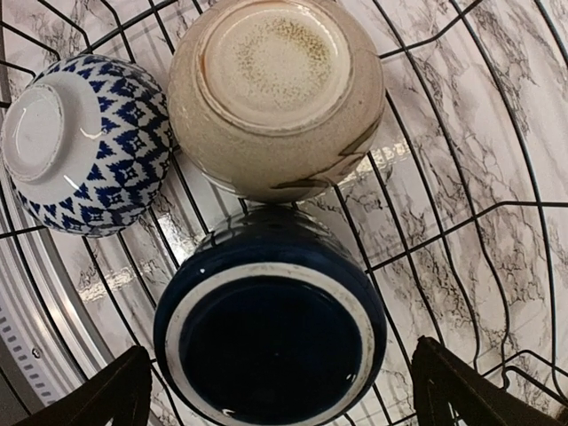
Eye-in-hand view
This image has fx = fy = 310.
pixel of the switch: Not in this picture.
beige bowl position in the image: (275,89)
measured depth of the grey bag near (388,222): No grey bag in this image.
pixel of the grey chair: No grey chair visible.
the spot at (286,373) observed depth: 9.1 centimetres.
